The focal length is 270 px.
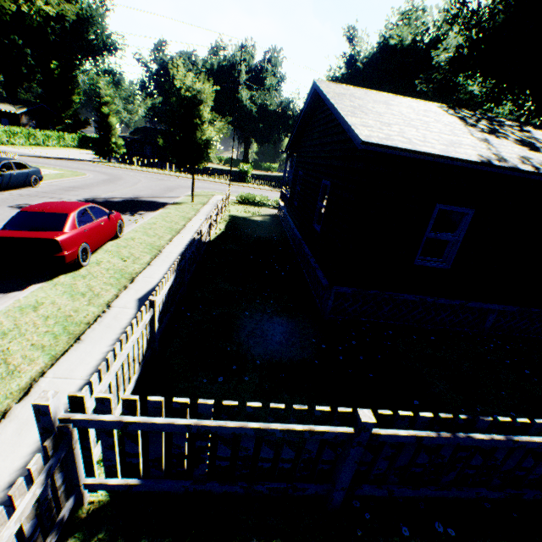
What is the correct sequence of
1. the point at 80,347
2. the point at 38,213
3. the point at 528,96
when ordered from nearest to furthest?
1. the point at 80,347
2. the point at 38,213
3. the point at 528,96

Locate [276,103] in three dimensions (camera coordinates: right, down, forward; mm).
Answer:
(1040, -31612, 51219)

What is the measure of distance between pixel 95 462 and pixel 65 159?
132 ft

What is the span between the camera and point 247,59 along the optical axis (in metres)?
55.0

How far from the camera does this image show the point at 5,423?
3709 millimetres

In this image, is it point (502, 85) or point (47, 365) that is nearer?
point (47, 365)

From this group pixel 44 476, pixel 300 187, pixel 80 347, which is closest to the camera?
pixel 44 476

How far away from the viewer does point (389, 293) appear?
24.2 feet

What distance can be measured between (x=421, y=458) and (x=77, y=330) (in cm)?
634

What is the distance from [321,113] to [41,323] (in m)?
11.0

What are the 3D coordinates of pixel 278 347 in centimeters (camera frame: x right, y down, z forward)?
(17, 176, 623)

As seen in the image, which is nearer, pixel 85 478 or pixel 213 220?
pixel 85 478

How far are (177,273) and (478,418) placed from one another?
605cm

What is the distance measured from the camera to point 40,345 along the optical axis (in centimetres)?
507

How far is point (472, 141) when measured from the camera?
6.26 meters

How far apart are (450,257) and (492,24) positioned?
109 ft

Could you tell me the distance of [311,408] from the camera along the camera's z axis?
4816 millimetres

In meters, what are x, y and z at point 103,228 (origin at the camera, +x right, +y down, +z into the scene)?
(-5.70, -1.46, 9.24)

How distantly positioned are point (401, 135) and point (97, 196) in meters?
18.5

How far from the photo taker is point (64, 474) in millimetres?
2777

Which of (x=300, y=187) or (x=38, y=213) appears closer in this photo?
(x=38, y=213)

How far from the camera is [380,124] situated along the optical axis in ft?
19.5

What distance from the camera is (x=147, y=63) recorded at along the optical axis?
62750 millimetres
